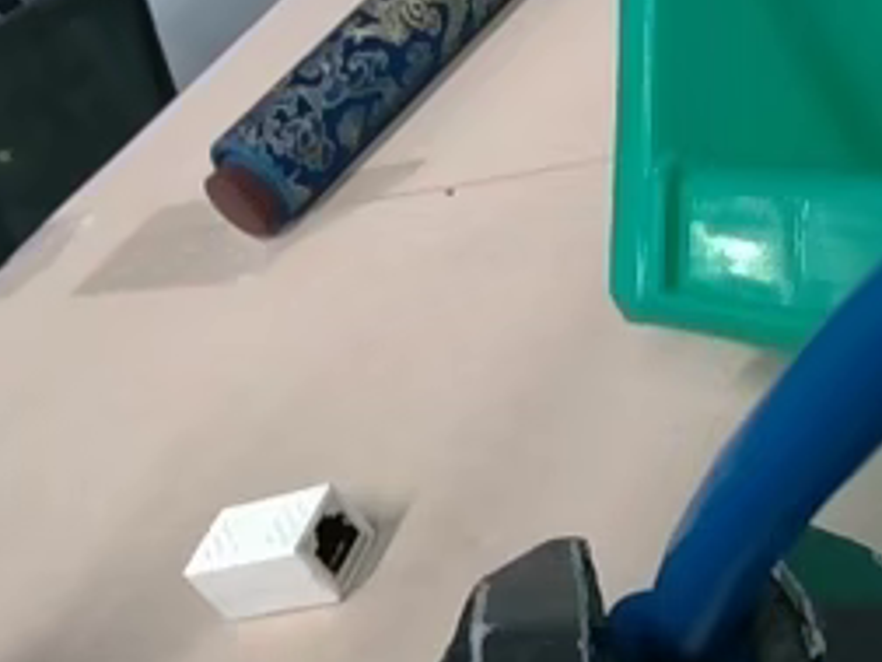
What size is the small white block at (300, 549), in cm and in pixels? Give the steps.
Real span ~ 3.8 cm
Endpoints: (187, 577), (371, 533)
Span in the image = sqrt((371 - 187)**2 + (577 - 533)**2) = 189 px
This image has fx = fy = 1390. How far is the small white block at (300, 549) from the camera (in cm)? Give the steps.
Distance = focal length * real span / span in the image = 1390 * 3.8 / 189 = 27.9 cm
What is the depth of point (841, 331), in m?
0.064
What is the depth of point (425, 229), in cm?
39.6
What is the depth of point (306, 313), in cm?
40.0
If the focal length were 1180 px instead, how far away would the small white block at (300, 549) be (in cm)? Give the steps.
Distance = focal length * real span / span in the image = 1180 * 3.8 / 189 = 23.7 cm
